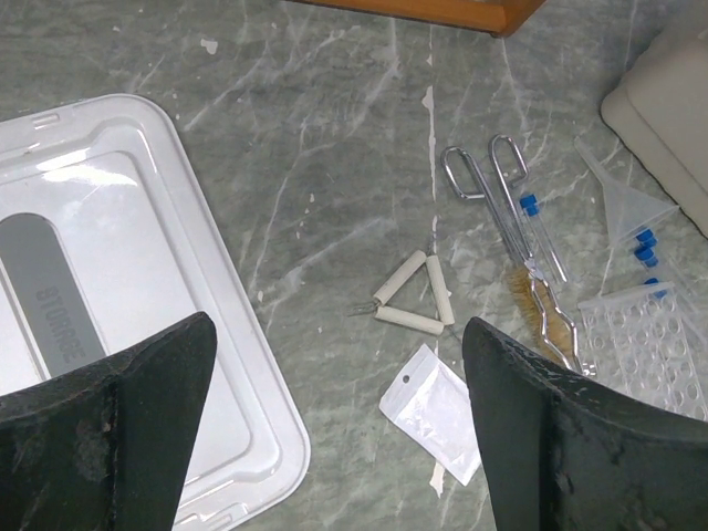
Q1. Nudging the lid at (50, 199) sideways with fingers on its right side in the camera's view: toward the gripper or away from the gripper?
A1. away from the gripper

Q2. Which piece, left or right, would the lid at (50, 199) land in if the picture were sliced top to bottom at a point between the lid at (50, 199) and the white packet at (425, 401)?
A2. left

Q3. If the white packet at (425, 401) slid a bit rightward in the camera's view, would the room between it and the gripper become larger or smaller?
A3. larger

